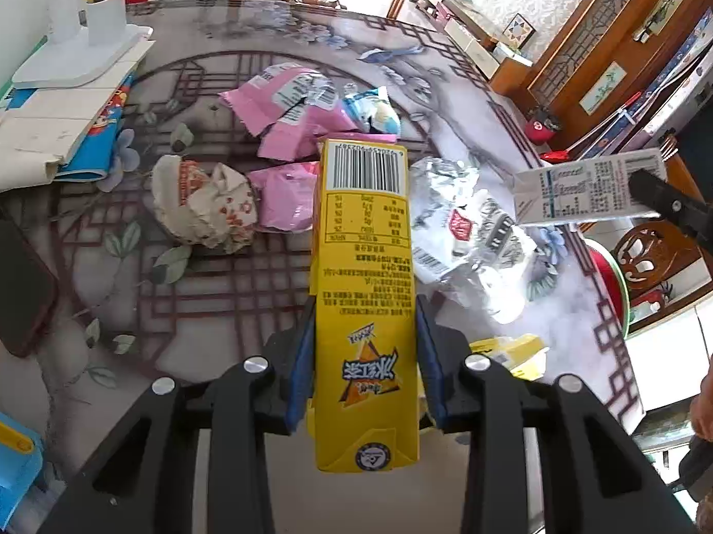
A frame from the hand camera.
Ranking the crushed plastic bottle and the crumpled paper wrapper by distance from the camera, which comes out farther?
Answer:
The crushed plastic bottle.
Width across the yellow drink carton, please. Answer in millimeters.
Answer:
36 mm.
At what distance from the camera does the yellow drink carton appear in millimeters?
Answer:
111 mm.
